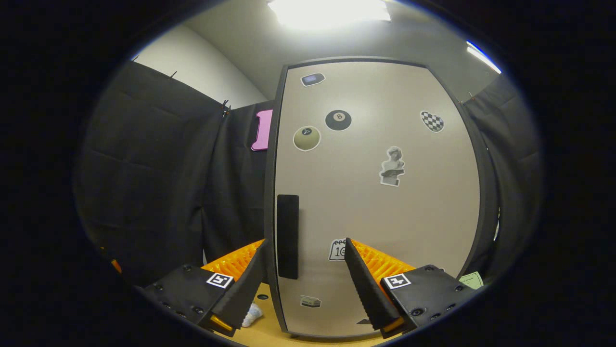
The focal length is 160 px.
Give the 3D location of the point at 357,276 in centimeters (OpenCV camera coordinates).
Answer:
(4.0, 9.2, 9.6)

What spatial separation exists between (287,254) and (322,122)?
24.8 cm

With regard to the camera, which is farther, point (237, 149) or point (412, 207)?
point (237, 149)

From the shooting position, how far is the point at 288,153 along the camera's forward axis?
25.0cm

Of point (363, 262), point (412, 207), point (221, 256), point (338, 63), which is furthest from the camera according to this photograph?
point (221, 256)

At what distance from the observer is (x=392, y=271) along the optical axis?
0.08 metres

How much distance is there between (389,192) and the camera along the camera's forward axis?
196 millimetres

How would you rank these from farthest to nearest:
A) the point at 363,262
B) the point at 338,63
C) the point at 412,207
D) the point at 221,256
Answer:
1. the point at 221,256
2. the point at 338,63
3. the point at 412,207
4. the point at 363,262

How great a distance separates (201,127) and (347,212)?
4.461 feet

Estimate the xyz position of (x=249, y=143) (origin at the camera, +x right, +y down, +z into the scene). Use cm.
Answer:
(-42.8, -27.3, 102.8)

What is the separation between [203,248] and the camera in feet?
2.53

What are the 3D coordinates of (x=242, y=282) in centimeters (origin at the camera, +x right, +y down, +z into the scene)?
(-4.2, 7.5, 6.8)

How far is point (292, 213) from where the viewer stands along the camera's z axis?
209 millimetres

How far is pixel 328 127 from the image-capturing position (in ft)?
0.78

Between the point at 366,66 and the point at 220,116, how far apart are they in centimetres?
145.2

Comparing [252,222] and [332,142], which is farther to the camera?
[252,222]

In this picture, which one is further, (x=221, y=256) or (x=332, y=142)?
(x=221, y=256)

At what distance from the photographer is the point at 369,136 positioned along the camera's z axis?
0.22m

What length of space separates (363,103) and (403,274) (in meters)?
0.28

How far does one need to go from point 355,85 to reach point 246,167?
2.951ft

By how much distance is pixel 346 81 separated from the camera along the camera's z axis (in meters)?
0.25

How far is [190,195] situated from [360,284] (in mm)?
1132

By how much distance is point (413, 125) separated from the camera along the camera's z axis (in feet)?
0.65
